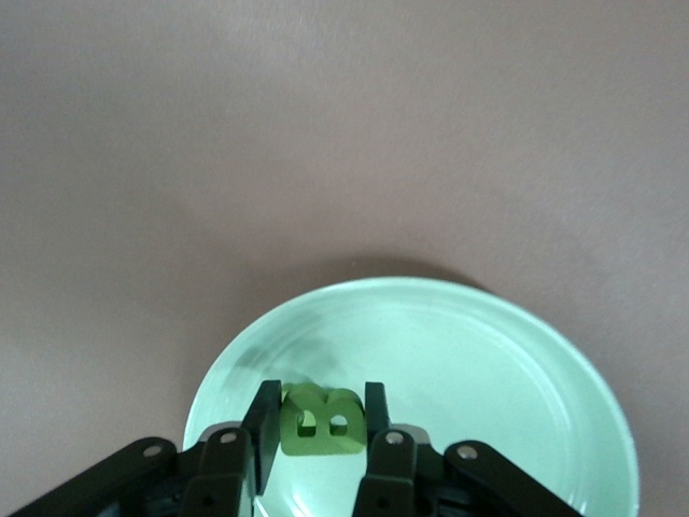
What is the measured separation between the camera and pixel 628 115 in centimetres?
16.8

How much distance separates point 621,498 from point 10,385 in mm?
306

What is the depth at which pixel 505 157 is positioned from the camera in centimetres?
17.6

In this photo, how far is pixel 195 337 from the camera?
20.8 cm

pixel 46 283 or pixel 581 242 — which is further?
pixel 46 283

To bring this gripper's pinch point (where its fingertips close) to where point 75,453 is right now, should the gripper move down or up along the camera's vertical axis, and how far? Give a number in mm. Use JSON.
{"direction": "down", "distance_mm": 44}

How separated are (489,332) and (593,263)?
0.177 feet

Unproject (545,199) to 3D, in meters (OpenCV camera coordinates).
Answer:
(0.084, -0.027, 0.178)

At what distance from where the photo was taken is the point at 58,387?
0.222 meters

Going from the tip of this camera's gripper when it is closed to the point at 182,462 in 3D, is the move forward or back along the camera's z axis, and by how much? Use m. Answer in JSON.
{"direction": "back", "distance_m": 0.052}

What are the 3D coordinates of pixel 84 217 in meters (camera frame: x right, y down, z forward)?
(-0.128, -0.022, 0.202)

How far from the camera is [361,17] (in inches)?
6.75

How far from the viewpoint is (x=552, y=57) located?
167mm

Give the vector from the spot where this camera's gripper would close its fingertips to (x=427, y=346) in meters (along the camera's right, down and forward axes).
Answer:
(0.047, -0.024, 0.028)

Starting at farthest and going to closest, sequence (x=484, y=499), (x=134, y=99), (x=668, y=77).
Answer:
(x=134, y=99), (x=668, y=77), (x=484, y=499)

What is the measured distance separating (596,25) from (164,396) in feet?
0.851

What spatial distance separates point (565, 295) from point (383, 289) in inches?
3.30

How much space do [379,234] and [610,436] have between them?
0.421 feet

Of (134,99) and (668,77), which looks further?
(134,99)

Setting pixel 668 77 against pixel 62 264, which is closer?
pixel 668 77

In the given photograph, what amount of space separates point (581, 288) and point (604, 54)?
96 millimetres

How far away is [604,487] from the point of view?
0.182 m

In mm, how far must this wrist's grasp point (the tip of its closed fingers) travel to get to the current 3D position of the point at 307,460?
62

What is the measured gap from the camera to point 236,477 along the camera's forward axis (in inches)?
3.66

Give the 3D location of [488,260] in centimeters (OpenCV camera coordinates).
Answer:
(6.2, -0.1, 18.5)

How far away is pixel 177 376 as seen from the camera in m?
0.214

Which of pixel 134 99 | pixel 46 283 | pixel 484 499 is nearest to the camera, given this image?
pixel 484 499
